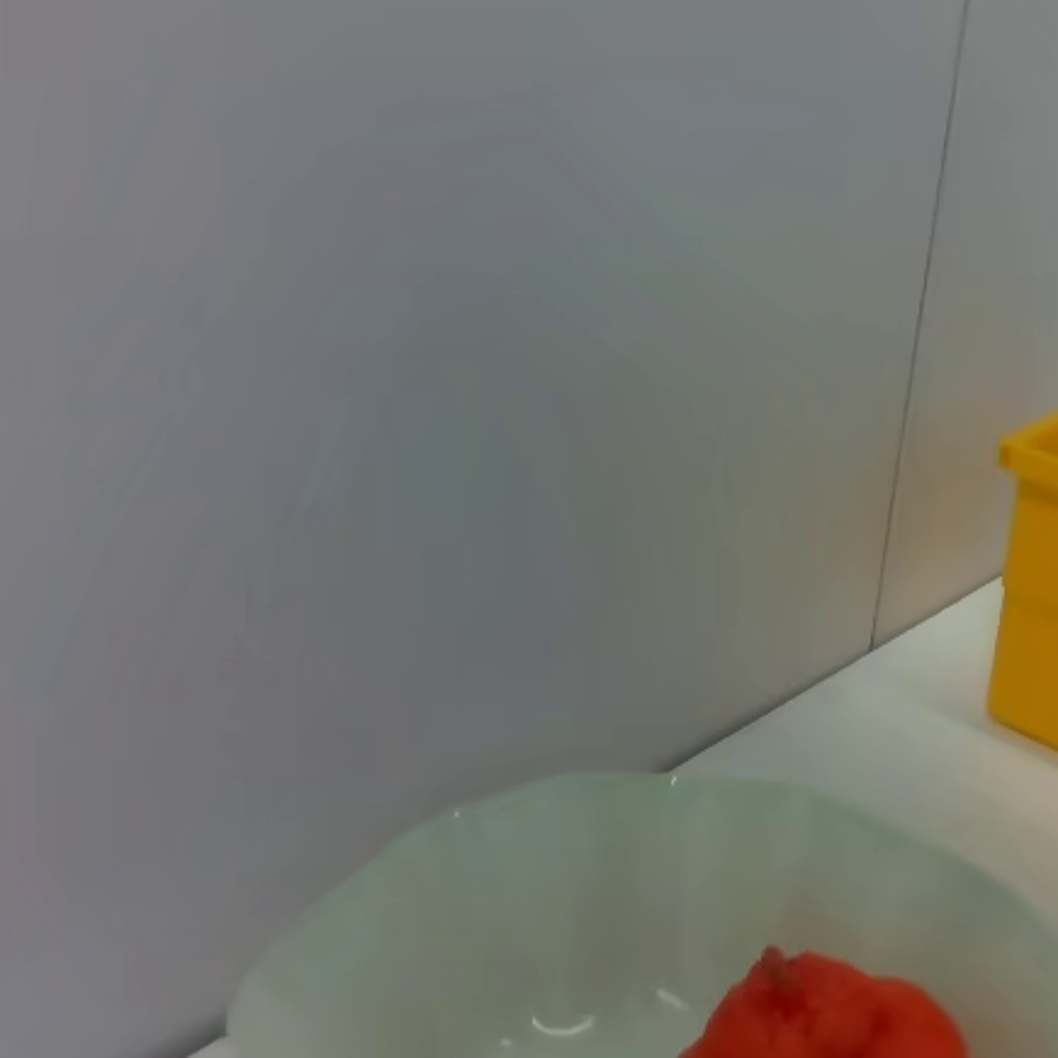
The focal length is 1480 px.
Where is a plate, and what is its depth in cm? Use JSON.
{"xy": [470, 944], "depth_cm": 40.5}
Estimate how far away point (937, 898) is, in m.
0.41
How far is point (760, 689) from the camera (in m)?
0.57
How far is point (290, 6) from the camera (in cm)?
32.4
